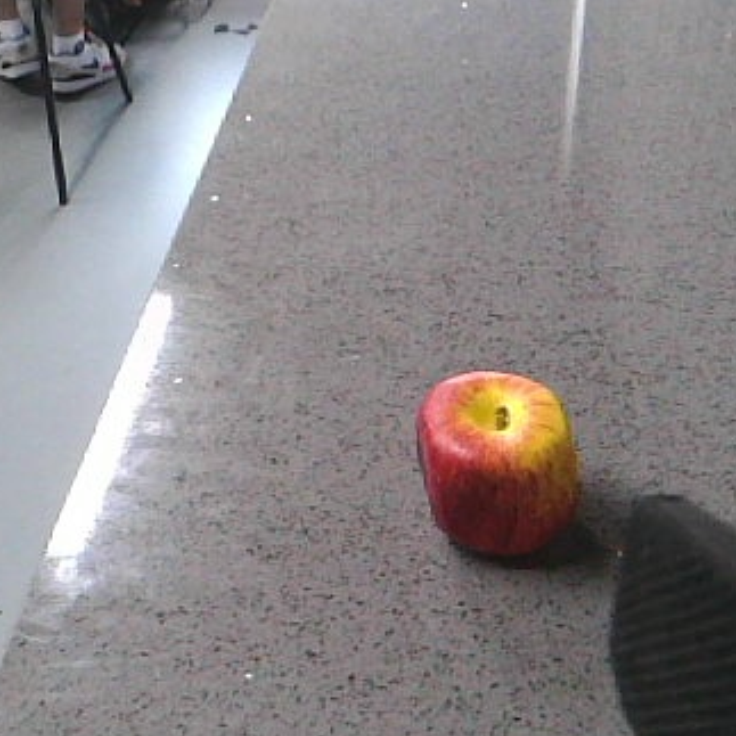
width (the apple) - 0.06 meters.
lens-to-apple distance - 0.46 meters.
